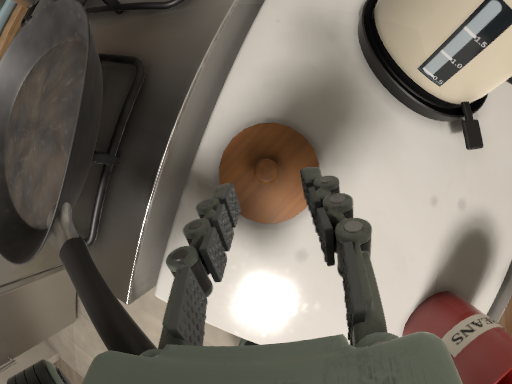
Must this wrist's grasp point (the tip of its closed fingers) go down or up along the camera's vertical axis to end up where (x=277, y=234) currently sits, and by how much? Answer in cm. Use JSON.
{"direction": "down", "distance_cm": 3.5}

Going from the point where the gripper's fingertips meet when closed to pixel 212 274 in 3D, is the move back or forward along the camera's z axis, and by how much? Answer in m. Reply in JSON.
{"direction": "back", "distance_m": 0.041}

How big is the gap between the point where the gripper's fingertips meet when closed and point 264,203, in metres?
0.073

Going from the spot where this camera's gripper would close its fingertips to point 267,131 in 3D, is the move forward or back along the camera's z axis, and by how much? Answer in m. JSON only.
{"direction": "forward", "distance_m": 0.070}

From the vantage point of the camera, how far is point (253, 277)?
0.785ft

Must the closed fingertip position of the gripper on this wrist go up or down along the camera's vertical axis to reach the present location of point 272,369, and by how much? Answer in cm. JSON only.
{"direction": "down", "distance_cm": 2.5}

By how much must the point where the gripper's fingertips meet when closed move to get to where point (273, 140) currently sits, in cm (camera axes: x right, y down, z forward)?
(0.8, -5.5, 7.0)

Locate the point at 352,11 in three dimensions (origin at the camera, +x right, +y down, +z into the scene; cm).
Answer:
(11.5, -21.5, 21.2)

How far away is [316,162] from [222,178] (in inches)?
3.53

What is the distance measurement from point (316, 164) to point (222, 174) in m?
0.089

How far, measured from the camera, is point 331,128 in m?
0.223

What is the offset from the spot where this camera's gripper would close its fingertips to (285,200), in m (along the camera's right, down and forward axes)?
(0.019, 0.001, 0.070)

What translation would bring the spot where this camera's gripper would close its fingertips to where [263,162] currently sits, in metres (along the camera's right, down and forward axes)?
(-0.002, -0.032, 0.052)

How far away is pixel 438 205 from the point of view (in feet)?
0.681

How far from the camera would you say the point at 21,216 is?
0.635ft

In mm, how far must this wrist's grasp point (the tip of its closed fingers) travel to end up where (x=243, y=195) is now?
78

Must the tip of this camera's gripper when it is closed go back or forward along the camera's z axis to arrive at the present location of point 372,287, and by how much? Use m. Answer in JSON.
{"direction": "back", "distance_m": 0.082}

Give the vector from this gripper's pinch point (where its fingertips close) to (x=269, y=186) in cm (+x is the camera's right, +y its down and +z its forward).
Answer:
(0.4, -1.2, 7.2)

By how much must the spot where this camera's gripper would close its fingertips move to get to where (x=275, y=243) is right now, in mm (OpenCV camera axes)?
(11, 44, 86)

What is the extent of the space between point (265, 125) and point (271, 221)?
90 millimetres
